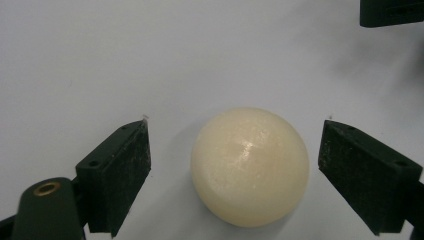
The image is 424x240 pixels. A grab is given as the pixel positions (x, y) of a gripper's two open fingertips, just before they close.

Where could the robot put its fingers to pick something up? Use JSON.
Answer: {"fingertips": [[184, 142], [314, 204]]}

